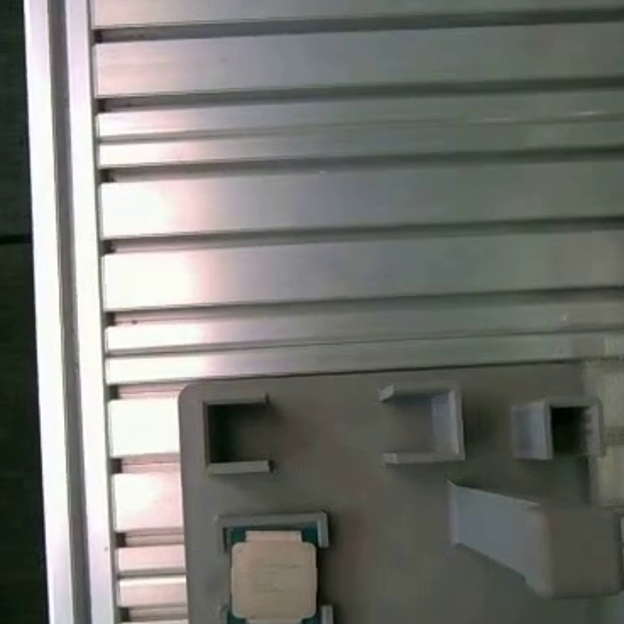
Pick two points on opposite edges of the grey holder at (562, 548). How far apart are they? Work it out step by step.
Real size ~ 2.8 cm
Edges: (527, 582), (540, 503)
Size in pixels = sqrt((540 - 527)**2 + (582 - 503)**2) = 80 px
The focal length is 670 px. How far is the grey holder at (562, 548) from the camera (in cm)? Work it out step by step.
Distance from the camera = focal length * real size / size in pixels = 670 * 2.8 / 80 = 23.4 cm
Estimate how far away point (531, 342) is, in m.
0.369
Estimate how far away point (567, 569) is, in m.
0.218
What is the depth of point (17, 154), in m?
1.239
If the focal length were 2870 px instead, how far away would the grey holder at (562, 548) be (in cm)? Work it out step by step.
Distance from the camera = focal length * real size / size in pixels = 2870 * 2.8 / 80 = 100.4 cm
